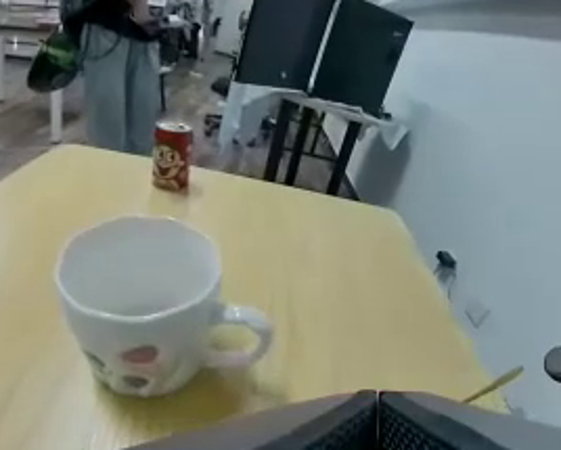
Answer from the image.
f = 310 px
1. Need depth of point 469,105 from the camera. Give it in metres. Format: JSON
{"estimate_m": 1.156}
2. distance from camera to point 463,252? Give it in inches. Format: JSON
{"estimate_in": 41.9}
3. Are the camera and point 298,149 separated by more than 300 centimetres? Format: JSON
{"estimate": false}
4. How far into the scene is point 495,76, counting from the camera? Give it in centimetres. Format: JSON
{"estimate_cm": 101.5}
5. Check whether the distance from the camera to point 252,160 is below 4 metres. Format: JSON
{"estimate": true}
